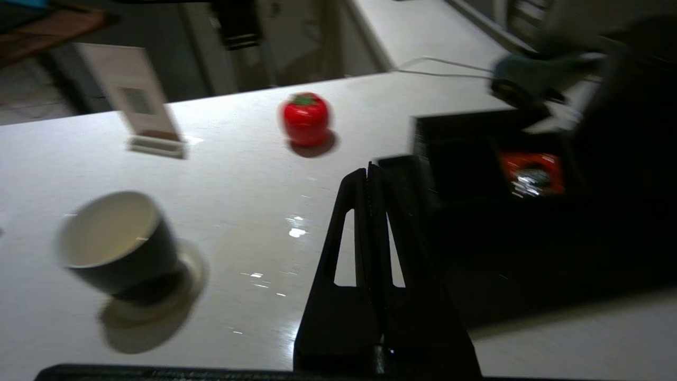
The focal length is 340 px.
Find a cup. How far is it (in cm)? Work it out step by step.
Location: (116, 244)
Edges: (91, 201), (147, 304)
Apparent span = sqrt((147 - 91)^2 + (304 - 201)^2) = 117 px
Physical span: about 11.8 cm
Distance from the camera = focal length * physical span / apparent span = 340 * 11.8 / 117 = 34.3 cm
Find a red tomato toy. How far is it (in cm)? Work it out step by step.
Location: (304, 110)
Edges: (305, 92), (305, 145)
Apparent span = 145 - 92 = 53 px
Physical span: about 7.6 cm
Distance from the camera = focal length * physical span / apparent span = 340 * 7.6 / 53 = 48.8 cm
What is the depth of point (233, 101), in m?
0.627
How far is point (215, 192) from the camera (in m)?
0.473
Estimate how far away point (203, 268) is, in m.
0.388
